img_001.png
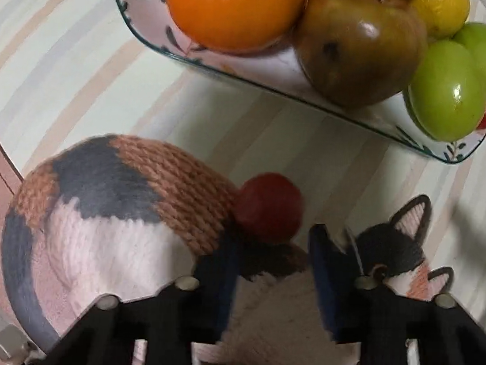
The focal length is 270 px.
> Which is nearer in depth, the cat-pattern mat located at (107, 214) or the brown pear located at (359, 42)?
the brown pear
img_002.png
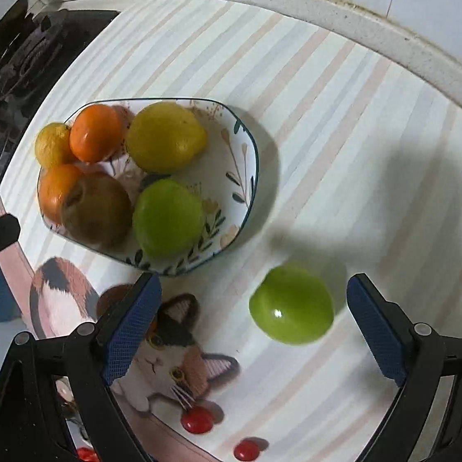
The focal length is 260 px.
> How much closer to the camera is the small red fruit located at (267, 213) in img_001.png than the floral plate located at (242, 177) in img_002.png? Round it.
4 inches
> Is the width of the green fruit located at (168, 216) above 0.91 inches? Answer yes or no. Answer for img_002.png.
yes
